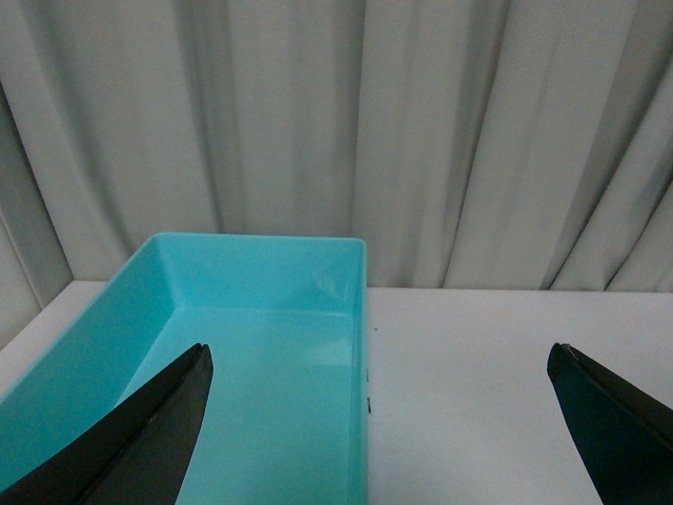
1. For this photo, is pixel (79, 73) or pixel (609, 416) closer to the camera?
Pixel (609, 416)
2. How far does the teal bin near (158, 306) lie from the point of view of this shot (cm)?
47.4 cm
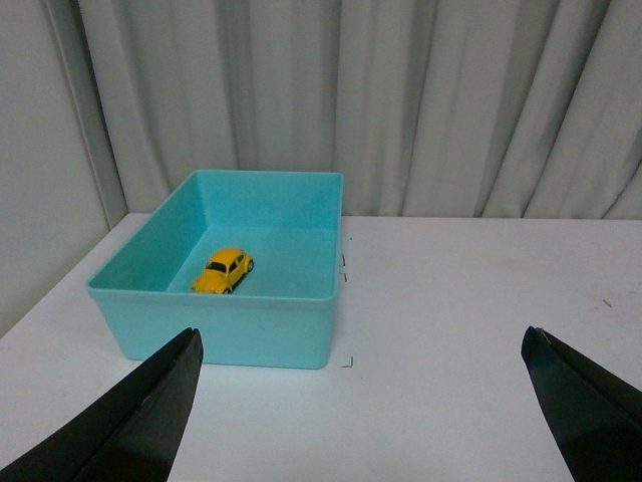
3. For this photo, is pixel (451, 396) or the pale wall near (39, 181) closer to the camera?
Pixel (451, 396)
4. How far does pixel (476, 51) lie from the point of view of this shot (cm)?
53.8 cm
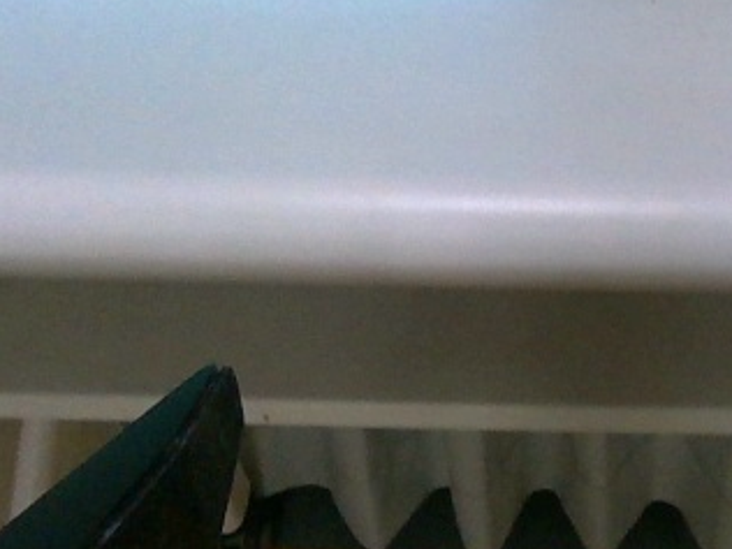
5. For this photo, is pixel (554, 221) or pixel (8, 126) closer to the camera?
Pixel (554, 221)
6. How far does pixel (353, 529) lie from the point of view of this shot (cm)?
88.7 cm
